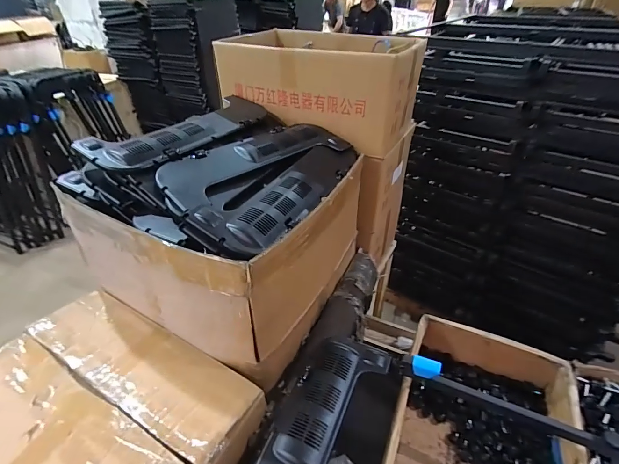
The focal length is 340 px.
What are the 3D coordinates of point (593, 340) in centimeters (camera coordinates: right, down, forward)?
(113.8, 43.5, 135.4)

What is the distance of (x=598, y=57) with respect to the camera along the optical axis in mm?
1421

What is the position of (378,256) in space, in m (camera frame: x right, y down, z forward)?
(0.261, 0.092, 1.266)

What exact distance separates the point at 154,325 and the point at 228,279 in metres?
0.33

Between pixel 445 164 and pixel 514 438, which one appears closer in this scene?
pixel 514 438

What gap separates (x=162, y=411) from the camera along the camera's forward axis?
0.62m

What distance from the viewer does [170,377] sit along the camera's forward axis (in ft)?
2.23

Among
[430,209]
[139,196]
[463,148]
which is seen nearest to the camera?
[139,196]

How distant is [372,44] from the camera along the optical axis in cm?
110.0

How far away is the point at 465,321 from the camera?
1674 millimetres

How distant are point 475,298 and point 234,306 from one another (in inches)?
54.79

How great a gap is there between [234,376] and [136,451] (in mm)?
196

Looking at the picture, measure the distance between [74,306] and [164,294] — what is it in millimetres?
303

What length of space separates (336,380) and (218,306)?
290 millimetres

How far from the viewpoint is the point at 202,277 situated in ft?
1.95

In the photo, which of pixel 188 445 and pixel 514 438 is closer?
pixel 188 445

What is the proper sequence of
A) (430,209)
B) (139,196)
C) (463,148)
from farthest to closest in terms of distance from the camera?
(430,209) > (463,148) > (139,196)

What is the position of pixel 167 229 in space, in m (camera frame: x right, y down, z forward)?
(-0.260, -0.004, 0.617)

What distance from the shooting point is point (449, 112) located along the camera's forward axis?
4.357 ft

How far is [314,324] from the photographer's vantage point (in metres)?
0.90

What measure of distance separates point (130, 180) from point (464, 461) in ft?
3.15

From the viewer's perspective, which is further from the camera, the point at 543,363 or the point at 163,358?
the point at 543,363

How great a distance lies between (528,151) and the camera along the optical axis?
1172 millimetres
